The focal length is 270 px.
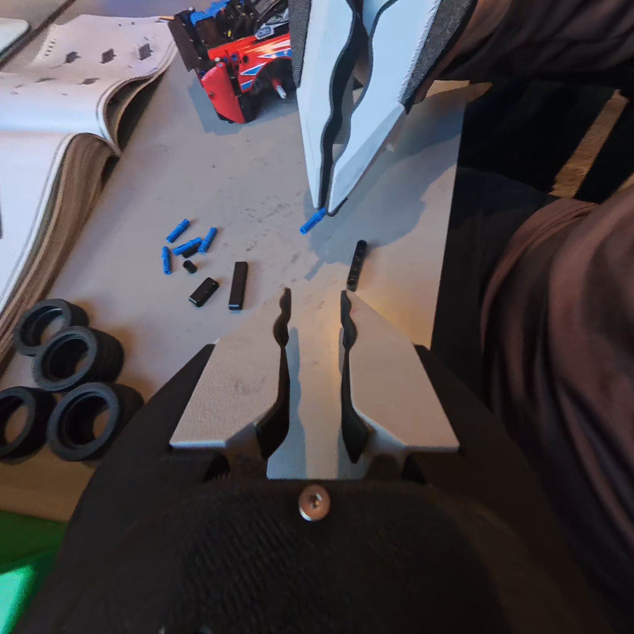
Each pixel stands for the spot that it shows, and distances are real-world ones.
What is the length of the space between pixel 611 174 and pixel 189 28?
0.52 metres

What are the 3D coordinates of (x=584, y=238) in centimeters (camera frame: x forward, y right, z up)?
(19.0, 19.1, 5.6)

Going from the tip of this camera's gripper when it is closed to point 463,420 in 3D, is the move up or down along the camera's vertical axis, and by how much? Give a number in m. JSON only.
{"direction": "down", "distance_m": 0.042}

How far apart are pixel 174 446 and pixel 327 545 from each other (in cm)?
4.1

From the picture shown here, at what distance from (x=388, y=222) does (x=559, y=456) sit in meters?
0.20

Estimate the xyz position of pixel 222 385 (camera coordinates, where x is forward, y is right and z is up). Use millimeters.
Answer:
(78, -28, -20)

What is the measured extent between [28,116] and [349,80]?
308mm

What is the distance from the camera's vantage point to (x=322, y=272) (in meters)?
0.20

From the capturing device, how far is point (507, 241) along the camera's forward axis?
11.27 inches

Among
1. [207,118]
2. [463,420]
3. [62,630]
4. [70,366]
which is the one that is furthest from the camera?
[207,118]

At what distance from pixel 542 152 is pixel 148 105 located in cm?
95.6

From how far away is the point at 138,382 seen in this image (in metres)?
0.18

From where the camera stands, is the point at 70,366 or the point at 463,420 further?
the point at 70,366

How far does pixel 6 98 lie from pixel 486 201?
0.50 meters

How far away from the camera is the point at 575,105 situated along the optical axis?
63.1cm

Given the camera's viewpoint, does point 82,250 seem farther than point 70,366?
Yes

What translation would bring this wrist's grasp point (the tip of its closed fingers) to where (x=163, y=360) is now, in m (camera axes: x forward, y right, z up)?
(0.031, -0.106, -0.045)

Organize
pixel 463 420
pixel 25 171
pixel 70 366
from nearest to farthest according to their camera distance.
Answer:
pixel 463 420 → pixel 70 366 → pixel 25 171

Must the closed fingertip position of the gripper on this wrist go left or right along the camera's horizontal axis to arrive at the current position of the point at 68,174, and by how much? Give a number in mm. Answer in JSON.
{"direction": "left", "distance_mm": 206}

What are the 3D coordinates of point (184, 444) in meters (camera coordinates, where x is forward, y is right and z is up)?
(0.063, -0.032, -0.030)

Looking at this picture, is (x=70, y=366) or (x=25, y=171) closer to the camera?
(x=70, y=366)

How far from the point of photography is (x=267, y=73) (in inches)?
10.22

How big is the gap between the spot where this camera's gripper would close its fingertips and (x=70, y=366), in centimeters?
18.0

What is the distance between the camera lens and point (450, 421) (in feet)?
0.23

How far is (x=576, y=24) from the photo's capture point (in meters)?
0.19

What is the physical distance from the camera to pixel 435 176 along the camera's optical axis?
0.722 ft

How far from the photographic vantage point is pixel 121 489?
0.06 metres
